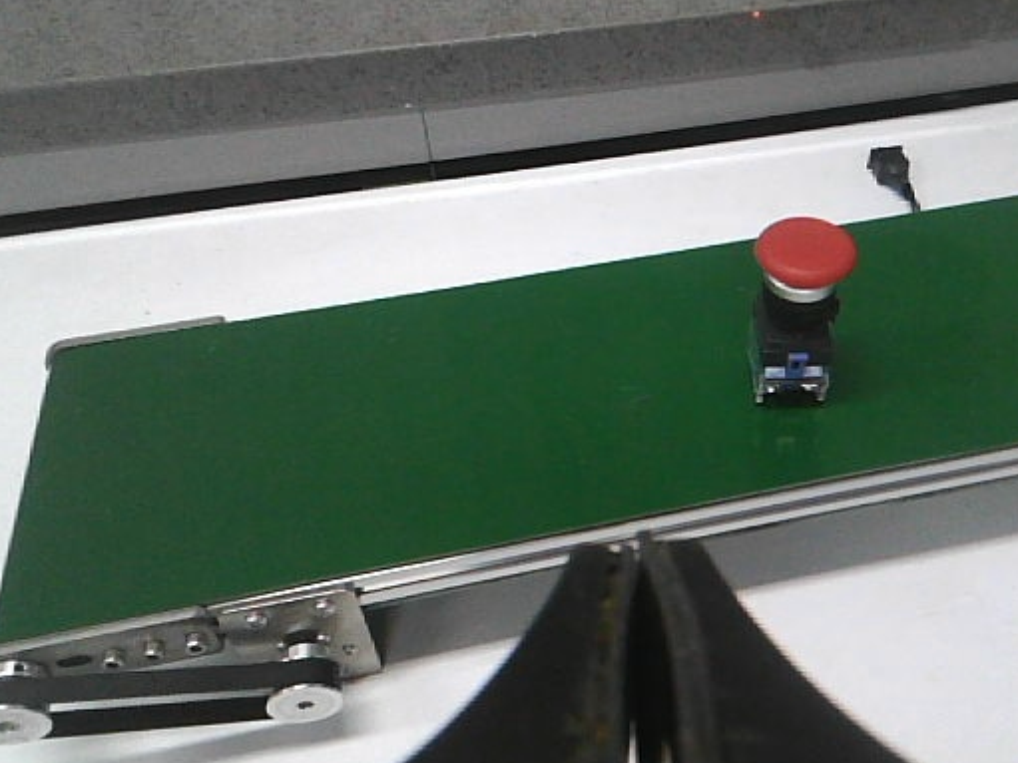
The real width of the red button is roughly 3.7 centimetres.
